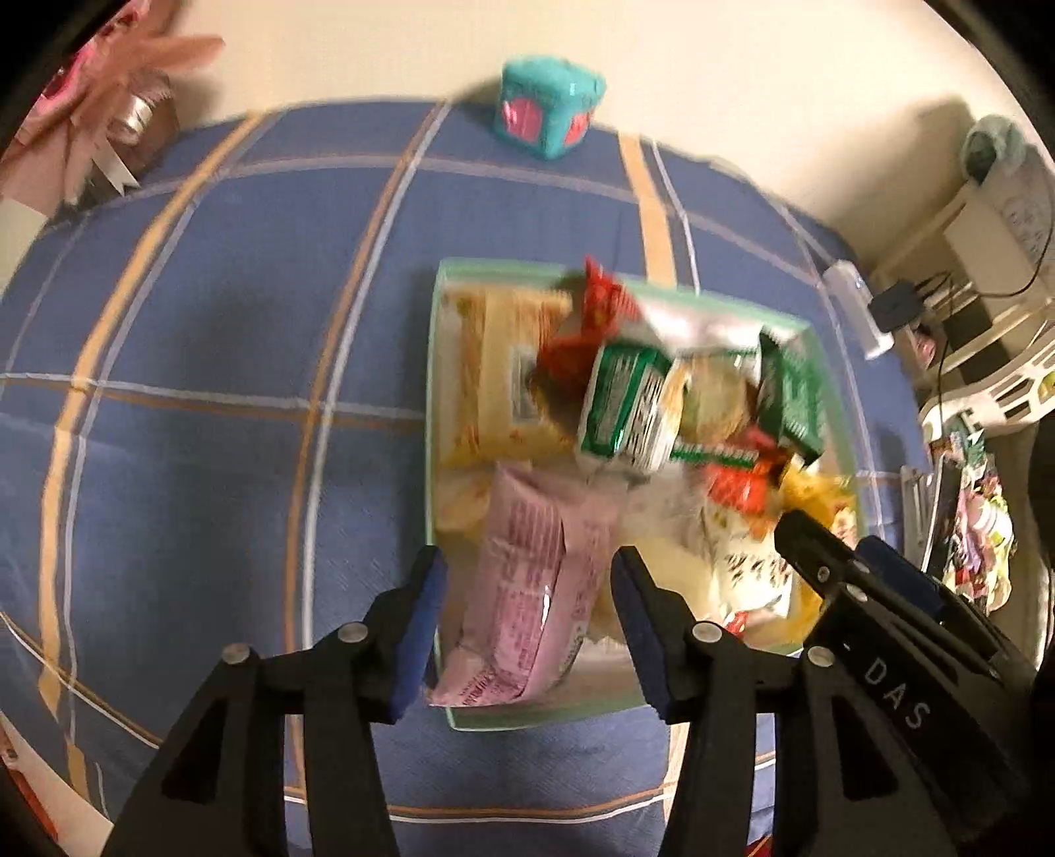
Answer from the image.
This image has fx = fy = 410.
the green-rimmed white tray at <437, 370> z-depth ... 19.3cm.
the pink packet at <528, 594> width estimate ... 4.5cm.
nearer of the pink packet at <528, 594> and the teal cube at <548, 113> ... The pink packet.
